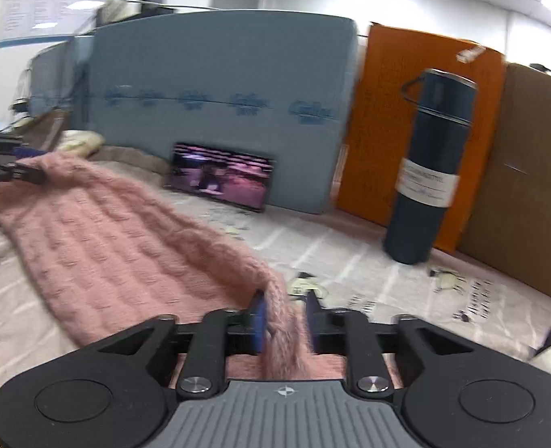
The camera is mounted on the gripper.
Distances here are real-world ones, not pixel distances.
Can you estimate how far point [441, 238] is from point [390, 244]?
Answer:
~8.7 cm.
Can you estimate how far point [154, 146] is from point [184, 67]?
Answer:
~13.4 cm.
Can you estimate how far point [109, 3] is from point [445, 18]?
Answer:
~377.3 cm.
